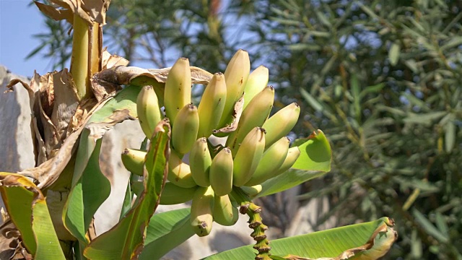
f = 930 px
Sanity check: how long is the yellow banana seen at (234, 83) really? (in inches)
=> I'd put the yellow banana seen at (234, 83) at 4.8 inches.
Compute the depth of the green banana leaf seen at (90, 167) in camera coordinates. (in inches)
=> That's 57.5 inches.
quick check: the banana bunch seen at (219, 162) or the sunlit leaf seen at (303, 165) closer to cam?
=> The nearer one is the banana bunch.
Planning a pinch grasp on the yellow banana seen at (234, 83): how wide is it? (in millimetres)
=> Best guess: 32 millimetres.
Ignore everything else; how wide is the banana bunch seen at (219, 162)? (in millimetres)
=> Around 272 millimetres, I'd say.
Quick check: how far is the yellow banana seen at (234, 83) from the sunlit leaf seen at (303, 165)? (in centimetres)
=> 25.9 centimetres or so.
